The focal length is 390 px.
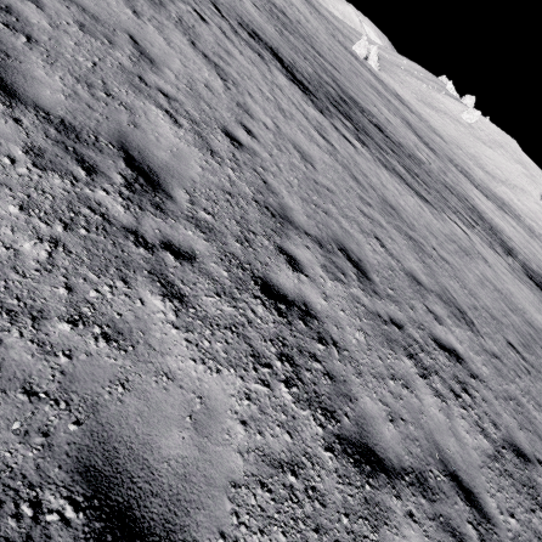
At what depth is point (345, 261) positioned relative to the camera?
7.20 metres

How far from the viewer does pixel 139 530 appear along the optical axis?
2.51 meters

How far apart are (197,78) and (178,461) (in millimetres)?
8331

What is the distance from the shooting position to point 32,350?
2896 millimetres

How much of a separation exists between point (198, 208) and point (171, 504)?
3633 mm

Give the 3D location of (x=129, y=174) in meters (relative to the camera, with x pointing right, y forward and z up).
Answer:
(-1.68, 4.98, 1.18)

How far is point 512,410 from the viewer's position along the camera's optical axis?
24.0ft

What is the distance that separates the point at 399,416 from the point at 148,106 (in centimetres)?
603

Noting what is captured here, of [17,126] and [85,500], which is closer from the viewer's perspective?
[85,500]

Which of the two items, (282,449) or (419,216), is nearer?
(282,449)

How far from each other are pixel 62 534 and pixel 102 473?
368 millimetres

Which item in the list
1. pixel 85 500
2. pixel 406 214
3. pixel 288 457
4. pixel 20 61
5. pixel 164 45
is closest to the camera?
pixel 85 500

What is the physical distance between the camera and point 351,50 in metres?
61.9

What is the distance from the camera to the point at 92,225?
4.05 meters

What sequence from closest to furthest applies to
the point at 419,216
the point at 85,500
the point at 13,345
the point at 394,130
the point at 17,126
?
1. the point at 85,500
2. the point at 13,345
3. the point at 17,126
4. the point at 419,216
5. the point at 394,130

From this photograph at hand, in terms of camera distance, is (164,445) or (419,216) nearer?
(164,445)

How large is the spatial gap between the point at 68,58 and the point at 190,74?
3300 millimetres

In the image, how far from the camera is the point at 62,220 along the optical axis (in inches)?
152

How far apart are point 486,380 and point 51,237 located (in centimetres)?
786

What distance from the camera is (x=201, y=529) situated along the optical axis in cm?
270

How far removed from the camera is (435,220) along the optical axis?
15782 millimetres

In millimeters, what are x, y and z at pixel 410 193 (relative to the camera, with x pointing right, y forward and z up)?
(6036, 16164, 3324)

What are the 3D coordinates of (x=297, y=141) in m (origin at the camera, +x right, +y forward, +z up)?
(0.77, 10.61, 3.52)
